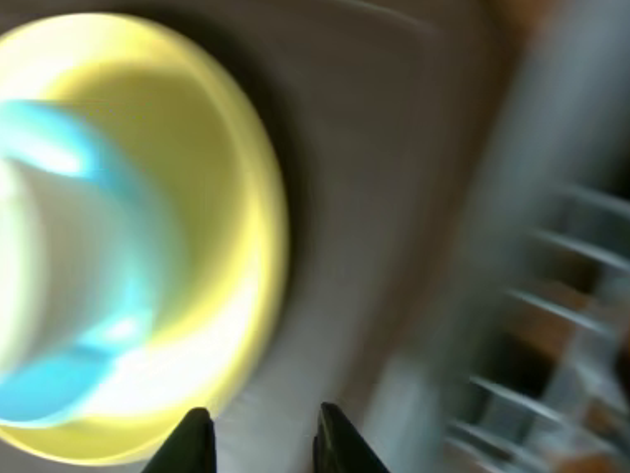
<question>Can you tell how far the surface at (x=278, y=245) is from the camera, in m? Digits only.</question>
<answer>0.210</answer>
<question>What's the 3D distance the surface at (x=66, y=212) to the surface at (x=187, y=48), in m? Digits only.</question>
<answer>0.084</answer>
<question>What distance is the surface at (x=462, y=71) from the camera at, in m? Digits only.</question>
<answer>0.197</answer>
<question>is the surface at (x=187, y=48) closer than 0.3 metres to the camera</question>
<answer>Yes.</answer>
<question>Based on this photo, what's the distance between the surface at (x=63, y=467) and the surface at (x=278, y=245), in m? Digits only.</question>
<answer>0.149</answer>
